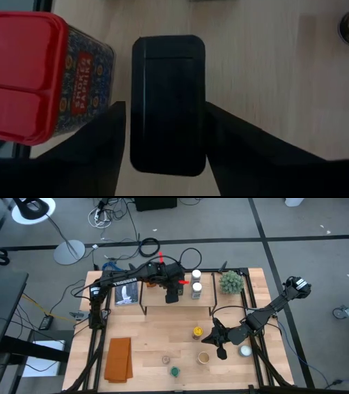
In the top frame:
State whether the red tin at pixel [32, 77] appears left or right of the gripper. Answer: The red tin at pixel [32, 77]? left.
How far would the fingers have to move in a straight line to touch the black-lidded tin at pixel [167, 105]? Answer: Approximately 0.021 meters.
